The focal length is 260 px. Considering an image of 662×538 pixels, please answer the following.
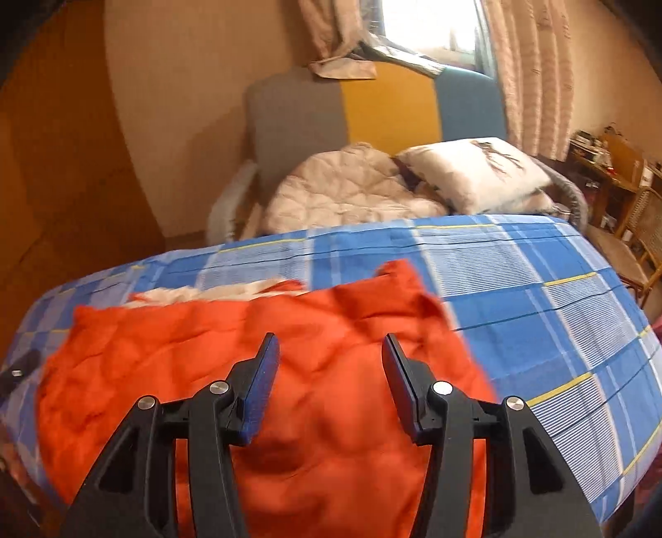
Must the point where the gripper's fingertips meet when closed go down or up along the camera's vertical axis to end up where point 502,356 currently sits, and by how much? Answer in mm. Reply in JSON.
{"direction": "down", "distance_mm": 48}

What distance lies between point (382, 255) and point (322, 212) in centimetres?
37.9

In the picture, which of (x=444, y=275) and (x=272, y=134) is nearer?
(x=444, y=275)

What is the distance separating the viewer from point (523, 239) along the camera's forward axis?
0.349 metres

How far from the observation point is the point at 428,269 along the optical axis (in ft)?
1.075

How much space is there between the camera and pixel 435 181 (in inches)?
25.04

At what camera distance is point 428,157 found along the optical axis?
64.2cm

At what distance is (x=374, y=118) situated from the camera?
31.93 inches

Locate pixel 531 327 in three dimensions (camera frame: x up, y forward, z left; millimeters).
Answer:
(-61, 233, -244)

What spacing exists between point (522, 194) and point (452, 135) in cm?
40.3

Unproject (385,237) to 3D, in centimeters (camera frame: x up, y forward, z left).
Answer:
(6.3, 39.0, -8.8)

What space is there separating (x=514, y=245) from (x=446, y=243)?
12.9 cm

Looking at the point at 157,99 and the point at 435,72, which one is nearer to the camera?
the point at 435,72

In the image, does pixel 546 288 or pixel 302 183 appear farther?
pixel 302 183

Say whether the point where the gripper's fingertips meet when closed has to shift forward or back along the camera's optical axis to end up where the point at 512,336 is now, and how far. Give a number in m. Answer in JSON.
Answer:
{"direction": "forward", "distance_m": 0.103}

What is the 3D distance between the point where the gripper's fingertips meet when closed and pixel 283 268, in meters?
0.249

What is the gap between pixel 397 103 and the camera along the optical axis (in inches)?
30.55

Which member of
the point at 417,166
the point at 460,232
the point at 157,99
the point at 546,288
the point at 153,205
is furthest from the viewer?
the point at 153,205

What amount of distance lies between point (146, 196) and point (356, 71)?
1.418m

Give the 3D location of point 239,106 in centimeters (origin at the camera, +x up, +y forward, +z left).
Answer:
(88.1, 104.1, 46.3)

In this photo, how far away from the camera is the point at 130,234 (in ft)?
4.009

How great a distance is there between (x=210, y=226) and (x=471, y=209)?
0.663m

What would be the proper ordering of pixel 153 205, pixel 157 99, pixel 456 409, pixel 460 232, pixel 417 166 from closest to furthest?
pixel 456 409 < pixel 460 232 < pixel 417 166 < pixel 157 99 < pixel 153 205

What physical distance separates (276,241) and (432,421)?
0.390m

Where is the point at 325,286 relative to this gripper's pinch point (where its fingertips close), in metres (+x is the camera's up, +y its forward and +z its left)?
(0.025, 0.197, 0.007)

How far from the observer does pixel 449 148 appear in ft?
2.117

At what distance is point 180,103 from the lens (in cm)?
98.8
